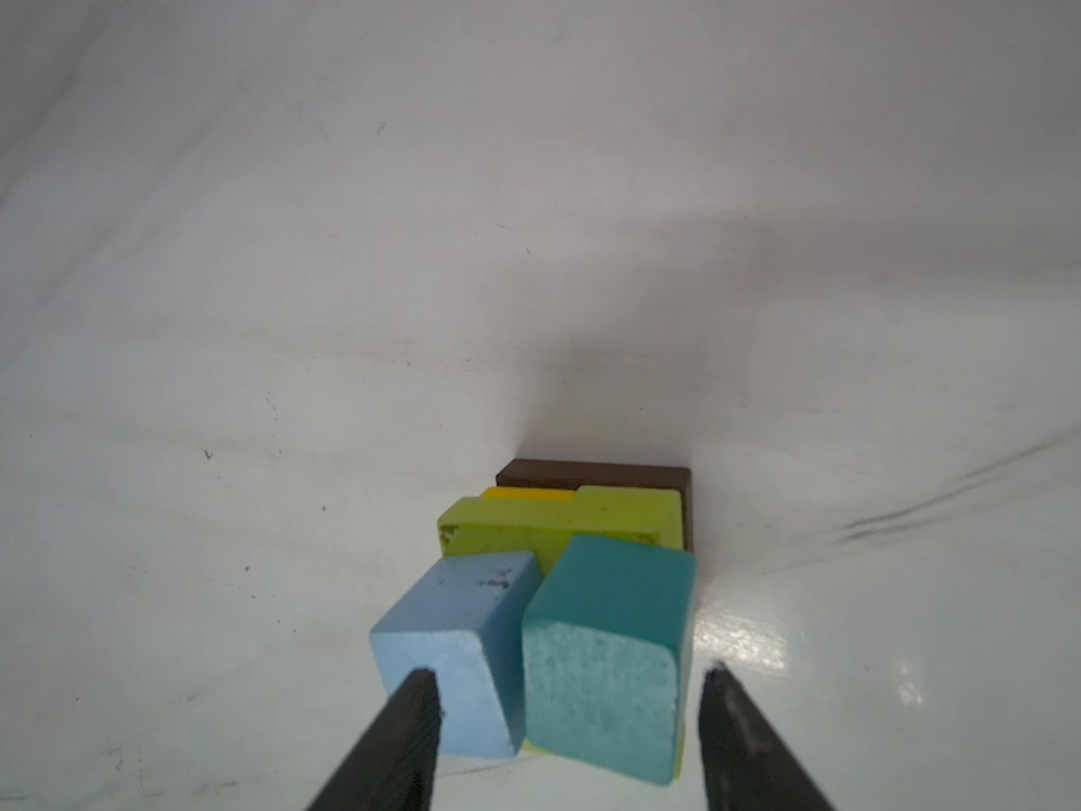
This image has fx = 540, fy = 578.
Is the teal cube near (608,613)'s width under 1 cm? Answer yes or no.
no
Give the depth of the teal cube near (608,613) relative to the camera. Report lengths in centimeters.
about 10.3 cm
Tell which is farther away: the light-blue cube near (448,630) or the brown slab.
the brown slab
